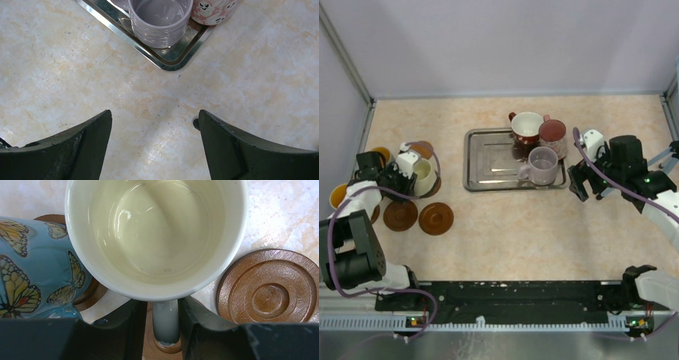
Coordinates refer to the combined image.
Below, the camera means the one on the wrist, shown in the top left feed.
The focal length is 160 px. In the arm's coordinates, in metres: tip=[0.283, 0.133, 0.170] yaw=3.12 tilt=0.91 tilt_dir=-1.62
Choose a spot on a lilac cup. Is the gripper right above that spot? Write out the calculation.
Lilac cup: pixel (159, 18)
Going straight down, the gripper lands at: (153, 105)
Offset right in the image ≈ 0.009 m
Offset up in the image ≈ 0.163 m
Image right, in the arm's axes = (cos(yaw), sin(yaw)) = (cos(3.12), sin(3.12)) = (-1.000, 0.022)
Image up, in the arm's axes = (-sin(yaw), cos(yaw)) = (-0.022, -1.000)
Move = offset right × image right + offset up × image up = 0.009 × (-1.000, 0.022) + 0.163 × (-0.022, -1.000) = (-0.013, -0.163) m
New position = tip + move = (0.283, 0.133) + (-0.013, -0.163) = (0.270, -0.030) m
Length of the move = √((-0.013)² + (-0.163)²) = 0.164 m
Lined up (within 0.02 m)? 0.164 ≥ 0.02, so no
